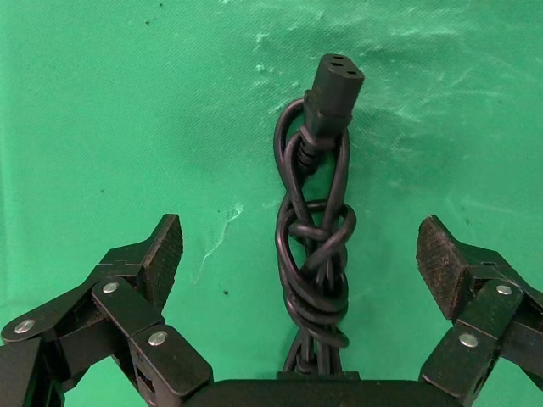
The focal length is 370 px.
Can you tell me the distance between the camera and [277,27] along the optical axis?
0.614 ft

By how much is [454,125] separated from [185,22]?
5.84 inches

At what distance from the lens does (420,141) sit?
19.1 centimetres

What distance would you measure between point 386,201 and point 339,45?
0.09m

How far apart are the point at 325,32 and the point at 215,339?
194 millimetres

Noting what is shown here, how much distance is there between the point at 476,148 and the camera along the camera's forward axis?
0.617ft

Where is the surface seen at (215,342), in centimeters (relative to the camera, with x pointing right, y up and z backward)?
(-3.7, -9.1, -24.1)

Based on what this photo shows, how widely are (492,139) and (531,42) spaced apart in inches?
1.85

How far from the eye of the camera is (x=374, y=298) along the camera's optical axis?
21.8 centimetres

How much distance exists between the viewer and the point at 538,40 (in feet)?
0.56

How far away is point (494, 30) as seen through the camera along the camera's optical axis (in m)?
0.17

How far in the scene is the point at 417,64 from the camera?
0.18 meters

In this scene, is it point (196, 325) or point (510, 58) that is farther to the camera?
point (196, 325)

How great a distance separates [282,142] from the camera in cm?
18.9

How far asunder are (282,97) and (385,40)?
0.189 ft

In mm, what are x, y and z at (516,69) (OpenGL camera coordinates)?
(119, 65, -176)

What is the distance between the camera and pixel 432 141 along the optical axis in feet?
0.62

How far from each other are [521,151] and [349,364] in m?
0.16

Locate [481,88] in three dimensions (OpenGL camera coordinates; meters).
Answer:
(0.104, 0.057, -0.181)
